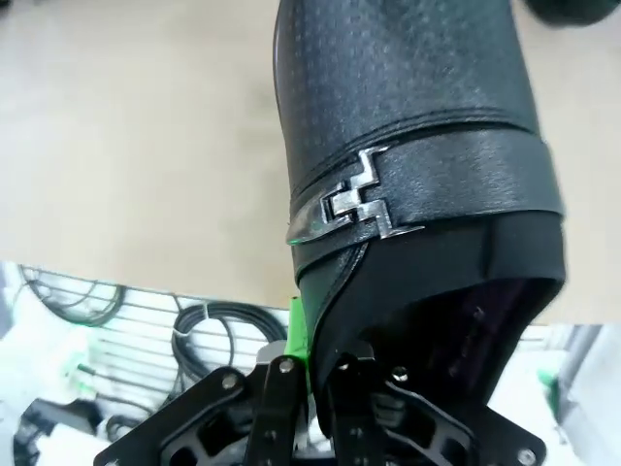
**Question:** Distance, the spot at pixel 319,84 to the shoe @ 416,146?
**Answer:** 0.036 m

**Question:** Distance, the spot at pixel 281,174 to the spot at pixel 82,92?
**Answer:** 0.206 m

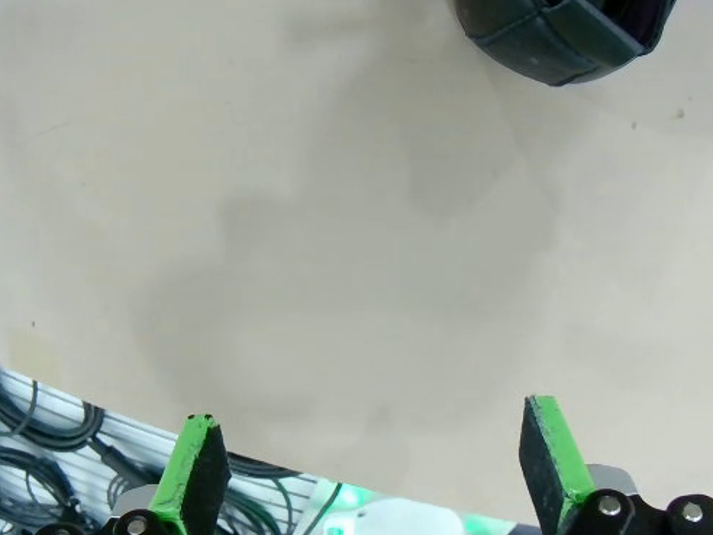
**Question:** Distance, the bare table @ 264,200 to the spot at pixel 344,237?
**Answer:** 0.042 m

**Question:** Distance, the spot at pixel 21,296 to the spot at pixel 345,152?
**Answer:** 0.219 m

